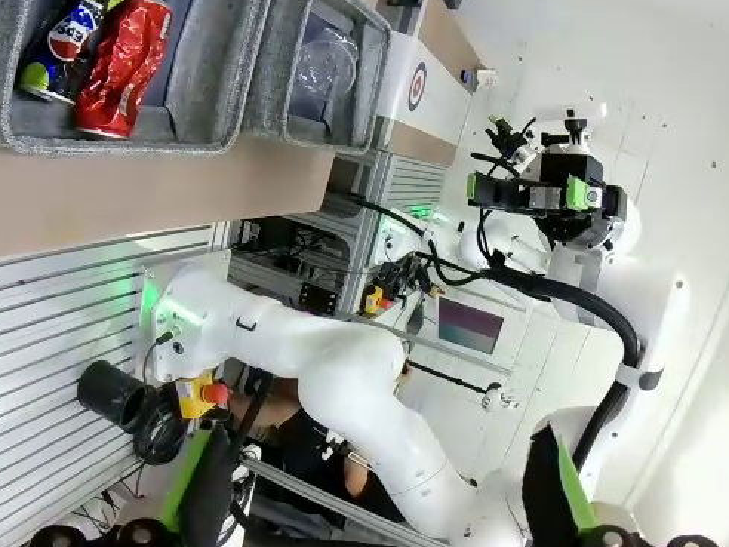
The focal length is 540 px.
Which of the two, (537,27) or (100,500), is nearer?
(100,500)

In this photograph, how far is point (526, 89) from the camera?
312.4 centimetres

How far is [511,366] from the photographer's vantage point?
3407mm

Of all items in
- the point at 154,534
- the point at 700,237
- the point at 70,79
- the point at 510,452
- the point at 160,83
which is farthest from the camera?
the point at 510,452

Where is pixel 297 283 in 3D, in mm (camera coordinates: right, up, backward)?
(-258, -39, -2052)

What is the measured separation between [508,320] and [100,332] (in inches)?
115.80

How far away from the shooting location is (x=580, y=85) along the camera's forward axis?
9.830 feet

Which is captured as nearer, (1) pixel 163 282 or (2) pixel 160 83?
(2) pixel 160 83

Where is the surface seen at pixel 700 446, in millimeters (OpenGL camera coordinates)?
(1946, -963, -2562)

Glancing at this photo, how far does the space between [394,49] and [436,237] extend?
703mm

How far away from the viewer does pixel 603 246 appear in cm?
57.1

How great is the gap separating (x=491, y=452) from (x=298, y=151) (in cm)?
326.4

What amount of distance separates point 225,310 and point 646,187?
2930 millimetres

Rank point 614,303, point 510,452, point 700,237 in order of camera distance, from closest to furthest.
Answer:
1. point 614,303
2. point 700,237
3. point 510,452

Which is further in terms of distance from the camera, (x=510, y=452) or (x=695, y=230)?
(x=510, y=452)

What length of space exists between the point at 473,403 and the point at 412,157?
2067mm

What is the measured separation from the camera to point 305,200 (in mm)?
927

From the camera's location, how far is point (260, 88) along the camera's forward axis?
61.9 cm

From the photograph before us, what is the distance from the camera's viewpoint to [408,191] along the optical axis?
221.2 centimetres

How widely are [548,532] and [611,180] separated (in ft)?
10.92

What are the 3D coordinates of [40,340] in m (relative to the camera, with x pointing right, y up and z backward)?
(-0.432, -0.083, -0.623)

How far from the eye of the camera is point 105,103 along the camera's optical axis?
1.307ft

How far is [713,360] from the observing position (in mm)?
2854
